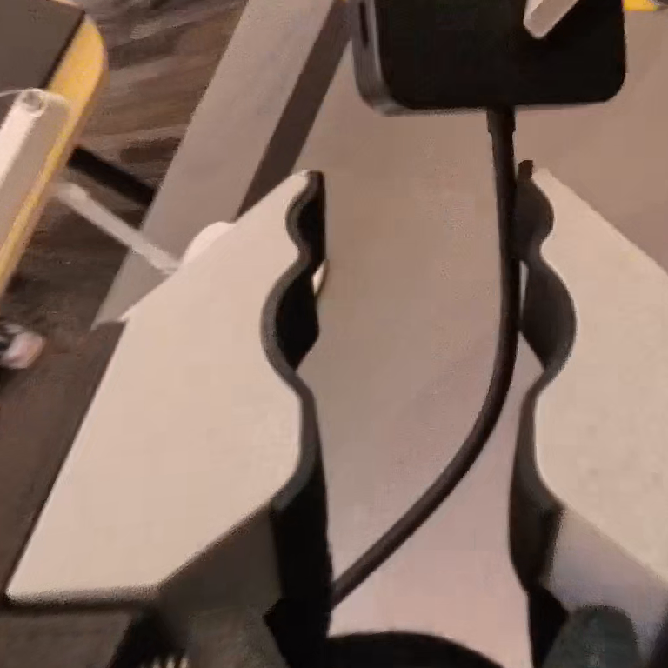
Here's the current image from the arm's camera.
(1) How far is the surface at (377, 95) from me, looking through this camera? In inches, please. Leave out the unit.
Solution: 5.1
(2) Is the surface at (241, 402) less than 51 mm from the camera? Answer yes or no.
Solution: no
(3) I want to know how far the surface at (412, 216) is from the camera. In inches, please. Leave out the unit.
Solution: 15.9
